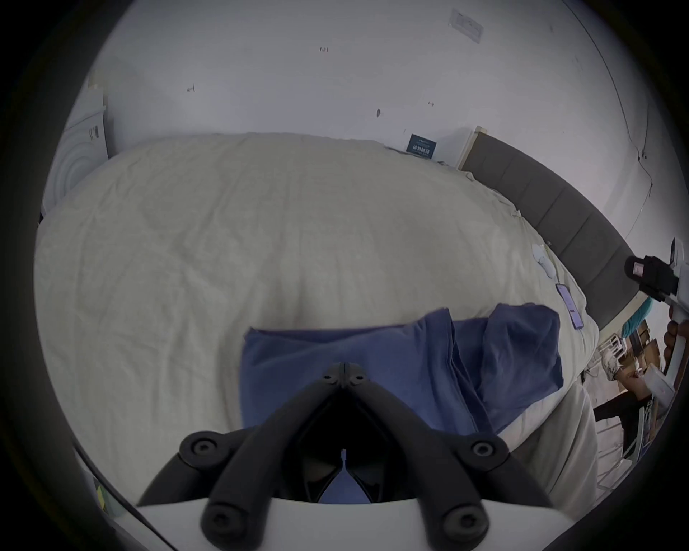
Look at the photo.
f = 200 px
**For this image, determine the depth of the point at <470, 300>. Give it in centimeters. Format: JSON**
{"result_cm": 27.6}

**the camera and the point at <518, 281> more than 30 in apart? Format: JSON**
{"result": false}

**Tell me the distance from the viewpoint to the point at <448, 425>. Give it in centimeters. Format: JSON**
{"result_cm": 13.4}

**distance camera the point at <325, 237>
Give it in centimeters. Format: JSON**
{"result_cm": 28.5}

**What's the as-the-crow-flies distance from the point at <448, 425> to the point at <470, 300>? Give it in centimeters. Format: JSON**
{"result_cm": 19.8}

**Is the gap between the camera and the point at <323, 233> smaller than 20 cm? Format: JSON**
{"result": false}

